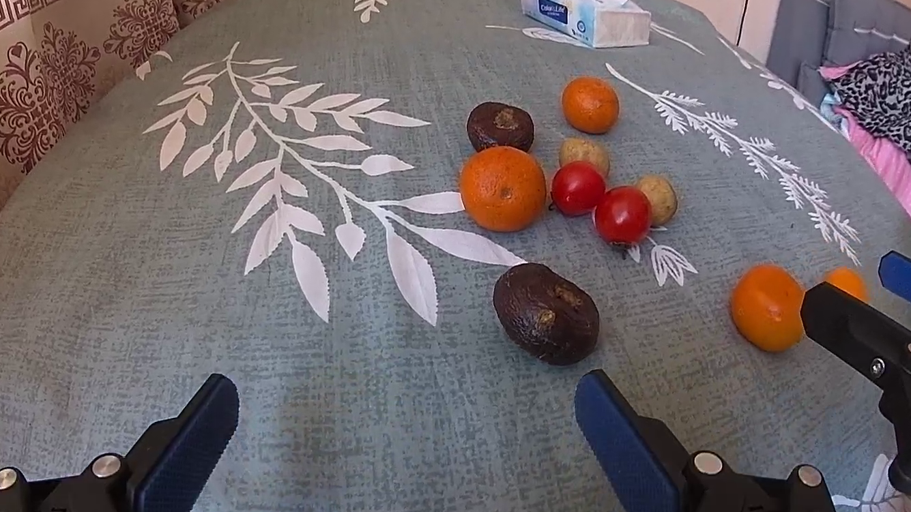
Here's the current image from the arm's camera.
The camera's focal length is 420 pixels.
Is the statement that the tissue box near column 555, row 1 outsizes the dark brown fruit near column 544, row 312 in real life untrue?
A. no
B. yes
A.
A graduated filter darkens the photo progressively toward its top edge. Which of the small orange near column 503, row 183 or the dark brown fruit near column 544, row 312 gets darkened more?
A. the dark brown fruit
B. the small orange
B.
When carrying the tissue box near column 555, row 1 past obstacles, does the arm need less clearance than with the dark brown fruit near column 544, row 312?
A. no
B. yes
A.
